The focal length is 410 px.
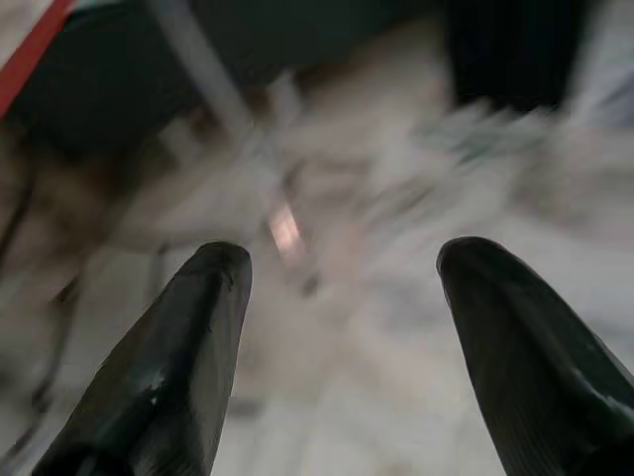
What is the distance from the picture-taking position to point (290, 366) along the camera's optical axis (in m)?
0.88

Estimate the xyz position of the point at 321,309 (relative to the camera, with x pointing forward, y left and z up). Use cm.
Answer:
(94.2, -0.2, -16.8)

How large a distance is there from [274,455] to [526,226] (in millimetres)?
728

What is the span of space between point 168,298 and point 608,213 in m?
1.04

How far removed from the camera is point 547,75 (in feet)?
2.70

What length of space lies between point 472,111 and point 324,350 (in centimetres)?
65.0

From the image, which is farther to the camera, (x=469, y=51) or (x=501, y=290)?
(x=469, y=51)

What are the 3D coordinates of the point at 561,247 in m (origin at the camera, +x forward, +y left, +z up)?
(0.860, -0.516, -0.021)

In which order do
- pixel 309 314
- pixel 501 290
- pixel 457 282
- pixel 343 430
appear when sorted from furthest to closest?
pixel 309 314 > pixel 343 430 > pixel 457 282 > pixel 501 290

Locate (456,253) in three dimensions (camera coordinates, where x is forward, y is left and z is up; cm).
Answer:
(9.7, -3.3, -0.4)

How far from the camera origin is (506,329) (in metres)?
0.07

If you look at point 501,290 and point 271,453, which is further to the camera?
point 271,453

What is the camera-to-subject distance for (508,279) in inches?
3.00

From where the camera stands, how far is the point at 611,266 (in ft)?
2.67

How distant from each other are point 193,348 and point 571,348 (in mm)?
57

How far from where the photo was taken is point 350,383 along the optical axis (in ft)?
2.73

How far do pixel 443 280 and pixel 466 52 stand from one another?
912 mm

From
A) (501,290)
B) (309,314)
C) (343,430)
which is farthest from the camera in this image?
(309,314)

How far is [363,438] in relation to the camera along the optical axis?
778mm

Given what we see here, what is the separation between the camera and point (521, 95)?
85.3 cm

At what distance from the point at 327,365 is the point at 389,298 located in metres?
0.20

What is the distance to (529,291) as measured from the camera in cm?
7.2
